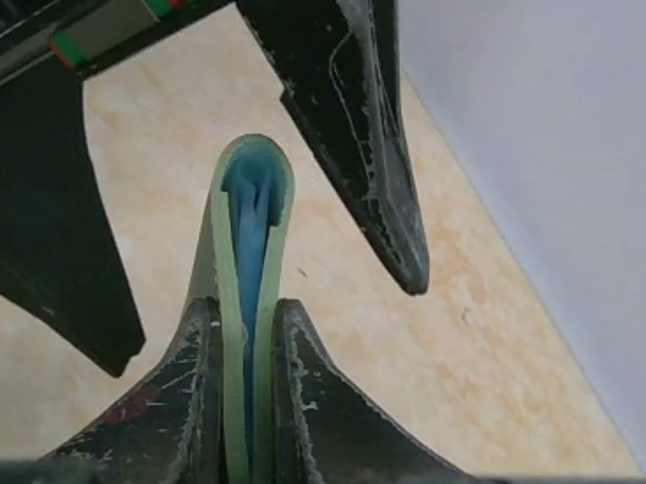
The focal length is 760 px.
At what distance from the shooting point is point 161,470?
72 millimetres

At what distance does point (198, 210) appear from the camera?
19.22 inches

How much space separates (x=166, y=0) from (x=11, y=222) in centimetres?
8.7

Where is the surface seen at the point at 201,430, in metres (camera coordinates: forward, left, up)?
(0.086, 0.014, -0.021)

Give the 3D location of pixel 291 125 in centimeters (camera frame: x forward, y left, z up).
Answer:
(59.6, 2.6, 9.2)

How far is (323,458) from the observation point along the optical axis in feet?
0.25

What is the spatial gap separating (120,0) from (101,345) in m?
0.11

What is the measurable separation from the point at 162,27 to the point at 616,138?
592 mm

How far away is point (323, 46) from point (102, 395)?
29.3 cm

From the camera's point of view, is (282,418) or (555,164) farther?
(555,164)

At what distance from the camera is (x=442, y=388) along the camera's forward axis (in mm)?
557

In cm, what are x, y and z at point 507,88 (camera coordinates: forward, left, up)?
(71.5, -17.1, 14.3)

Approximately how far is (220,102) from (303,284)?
149mm

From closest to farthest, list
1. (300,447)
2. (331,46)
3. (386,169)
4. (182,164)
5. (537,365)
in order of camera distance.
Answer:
1. (300,447)
2. (331,46)
3. (386,169)
4. (182,164)
5. (537,365)

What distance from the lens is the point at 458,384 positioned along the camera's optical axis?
0.57 metres

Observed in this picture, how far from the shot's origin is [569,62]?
0.68 meters

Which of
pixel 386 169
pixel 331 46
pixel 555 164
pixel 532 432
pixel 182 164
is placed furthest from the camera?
pixel 555 164

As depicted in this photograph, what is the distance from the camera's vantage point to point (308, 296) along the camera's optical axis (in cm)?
51.5

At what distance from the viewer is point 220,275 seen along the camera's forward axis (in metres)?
0.14

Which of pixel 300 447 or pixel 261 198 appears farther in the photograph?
pixel 261 198

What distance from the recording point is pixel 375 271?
57.4 centimetres

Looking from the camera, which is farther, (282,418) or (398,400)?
(398,400)

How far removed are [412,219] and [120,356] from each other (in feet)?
0.31
